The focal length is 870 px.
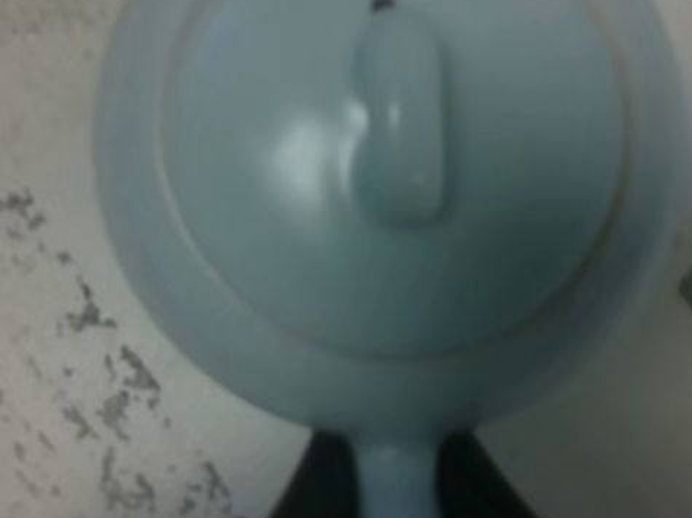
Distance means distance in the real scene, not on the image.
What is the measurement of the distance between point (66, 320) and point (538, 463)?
0.295 ft

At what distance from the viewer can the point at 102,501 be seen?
0.521 feet

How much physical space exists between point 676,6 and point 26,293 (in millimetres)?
132

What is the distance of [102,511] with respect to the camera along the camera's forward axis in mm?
159

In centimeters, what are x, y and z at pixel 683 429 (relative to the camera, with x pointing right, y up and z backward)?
(6.2, -3.1, -16.3)

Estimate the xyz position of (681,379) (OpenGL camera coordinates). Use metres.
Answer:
(0.062, -0.022, -0.163)

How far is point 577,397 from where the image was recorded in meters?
0.16

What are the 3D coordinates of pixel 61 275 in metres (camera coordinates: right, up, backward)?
(-0.052, -0.003, -0.161)

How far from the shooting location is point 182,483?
0.523ft

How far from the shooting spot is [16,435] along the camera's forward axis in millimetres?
159

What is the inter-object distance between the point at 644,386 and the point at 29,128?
12.3 centimetres

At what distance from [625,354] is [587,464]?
2.1 cm

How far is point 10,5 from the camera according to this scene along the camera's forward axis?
16.4 cm

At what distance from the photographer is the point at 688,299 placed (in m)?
0.16

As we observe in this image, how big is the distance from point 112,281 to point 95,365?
16 millimetres

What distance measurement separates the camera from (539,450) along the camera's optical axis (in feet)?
0.53

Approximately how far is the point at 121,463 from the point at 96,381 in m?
0.01

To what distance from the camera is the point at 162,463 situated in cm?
16.0
